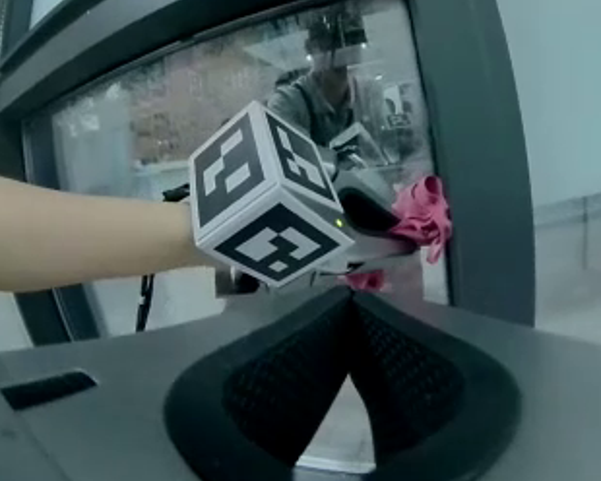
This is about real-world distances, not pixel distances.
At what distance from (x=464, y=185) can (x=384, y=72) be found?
0.601 ft

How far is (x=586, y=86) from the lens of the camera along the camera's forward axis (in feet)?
0.558

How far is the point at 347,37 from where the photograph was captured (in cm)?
28.6

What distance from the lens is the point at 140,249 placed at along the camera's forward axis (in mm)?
186

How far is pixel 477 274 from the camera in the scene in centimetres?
21.6

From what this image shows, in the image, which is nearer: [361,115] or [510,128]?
[510,128]

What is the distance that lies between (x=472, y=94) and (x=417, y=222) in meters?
0.121

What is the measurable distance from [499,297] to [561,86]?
211 millimetres

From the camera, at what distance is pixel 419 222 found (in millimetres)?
247

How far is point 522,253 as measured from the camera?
19.6cm

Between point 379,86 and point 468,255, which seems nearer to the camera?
point 468,255

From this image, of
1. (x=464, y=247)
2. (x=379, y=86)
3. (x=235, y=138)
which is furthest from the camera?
(x=379, y=86)

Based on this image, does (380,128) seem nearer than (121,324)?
Yes

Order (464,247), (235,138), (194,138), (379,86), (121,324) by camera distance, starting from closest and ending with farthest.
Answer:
(235,138) → (464,247) → (379,86) → (194,138) → (121,324)

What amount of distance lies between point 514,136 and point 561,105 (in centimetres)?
10.5

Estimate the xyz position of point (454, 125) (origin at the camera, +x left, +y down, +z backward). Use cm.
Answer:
(-11.2, -8.0, -18.2)

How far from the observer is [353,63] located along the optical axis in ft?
0.976

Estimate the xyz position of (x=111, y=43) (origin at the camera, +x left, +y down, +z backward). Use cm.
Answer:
(27.7, -24.5, -31.9)

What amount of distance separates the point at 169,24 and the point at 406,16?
0.295 metres

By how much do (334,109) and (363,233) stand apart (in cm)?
19.1

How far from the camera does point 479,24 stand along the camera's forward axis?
0.475 feet

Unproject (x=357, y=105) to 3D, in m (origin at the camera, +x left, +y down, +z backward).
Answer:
(-0.066, -0.159, -0.317)

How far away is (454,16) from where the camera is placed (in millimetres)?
150
